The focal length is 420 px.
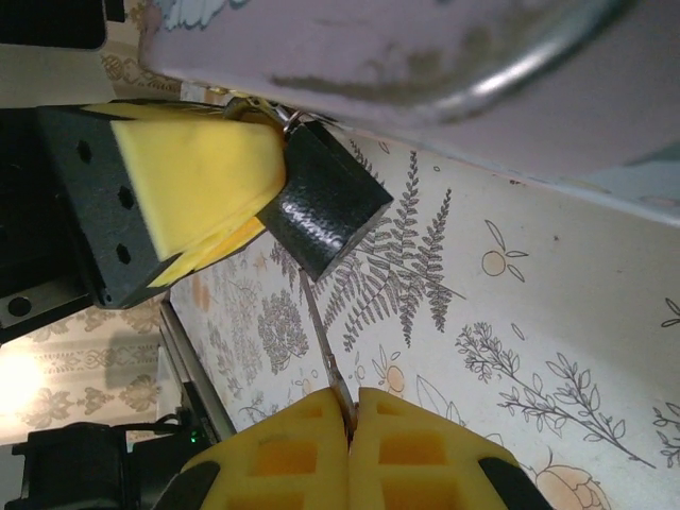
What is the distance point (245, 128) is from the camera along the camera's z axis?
0.098 m

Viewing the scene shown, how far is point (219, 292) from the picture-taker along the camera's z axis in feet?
1.237

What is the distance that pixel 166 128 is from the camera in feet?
0.313

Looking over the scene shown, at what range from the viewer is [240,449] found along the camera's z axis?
2.66 inches

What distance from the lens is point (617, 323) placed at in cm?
9.8

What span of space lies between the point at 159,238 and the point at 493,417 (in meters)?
0.110

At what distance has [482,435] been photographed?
0.131 m

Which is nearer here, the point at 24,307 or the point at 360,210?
the point at 360,210

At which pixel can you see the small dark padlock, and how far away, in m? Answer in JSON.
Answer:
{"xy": [324, 197], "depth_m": 0.100}

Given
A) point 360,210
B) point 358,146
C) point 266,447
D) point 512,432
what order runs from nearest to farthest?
point 266,447 → point 360,210 → point 512,432 → point 358,146

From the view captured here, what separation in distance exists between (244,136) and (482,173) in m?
0.075

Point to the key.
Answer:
[322, 338]

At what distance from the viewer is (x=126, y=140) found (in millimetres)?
95

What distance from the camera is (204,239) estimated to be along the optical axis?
104 millimetres

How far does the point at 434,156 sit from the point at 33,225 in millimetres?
131

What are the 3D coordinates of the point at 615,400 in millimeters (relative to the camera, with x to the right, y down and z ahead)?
(65, 35, 98)

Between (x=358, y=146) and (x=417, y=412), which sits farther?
(x=358, y=146)

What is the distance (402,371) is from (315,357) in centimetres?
7.3

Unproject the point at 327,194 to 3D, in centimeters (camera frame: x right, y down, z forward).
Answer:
(-0.4, -1.4, 9.9)
